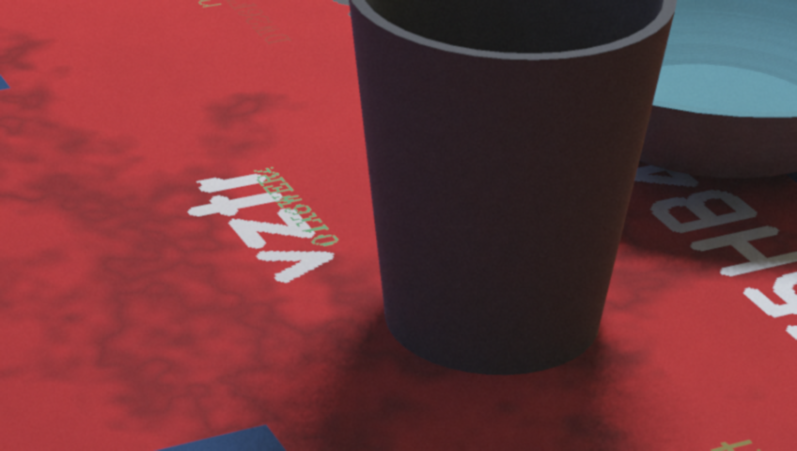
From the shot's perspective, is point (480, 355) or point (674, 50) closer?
point (480, 355)

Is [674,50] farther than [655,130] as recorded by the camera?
Yes

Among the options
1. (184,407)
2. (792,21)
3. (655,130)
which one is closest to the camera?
(184,407)

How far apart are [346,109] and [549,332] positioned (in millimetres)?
148

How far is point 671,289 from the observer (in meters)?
0.631

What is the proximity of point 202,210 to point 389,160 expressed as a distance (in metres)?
0.101

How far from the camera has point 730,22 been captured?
29.34 inches

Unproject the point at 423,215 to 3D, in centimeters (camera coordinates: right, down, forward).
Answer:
(0.6, -0.2, 57.2)

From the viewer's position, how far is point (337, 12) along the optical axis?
2.538ft

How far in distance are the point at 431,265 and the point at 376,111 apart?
0.128 feet

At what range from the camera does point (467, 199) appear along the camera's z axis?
22.19 inches

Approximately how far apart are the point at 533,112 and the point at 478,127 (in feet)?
0.042

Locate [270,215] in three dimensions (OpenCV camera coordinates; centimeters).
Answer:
(-3.4, -0.3, 65.8)

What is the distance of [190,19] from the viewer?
0.766 m

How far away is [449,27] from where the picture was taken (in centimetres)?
61.0

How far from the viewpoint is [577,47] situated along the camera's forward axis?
608 millimetres

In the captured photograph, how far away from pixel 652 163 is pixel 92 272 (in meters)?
0.157

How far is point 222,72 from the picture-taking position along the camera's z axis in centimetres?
73.3

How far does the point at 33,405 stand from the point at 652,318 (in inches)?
6.12

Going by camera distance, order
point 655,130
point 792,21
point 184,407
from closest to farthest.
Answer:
1. point 184,407
2. point 655,130
3. point 792,21

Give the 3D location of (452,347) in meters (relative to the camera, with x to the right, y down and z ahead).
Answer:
(0.013, 0.029, 0.590)

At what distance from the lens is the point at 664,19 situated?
56.1 centimetres
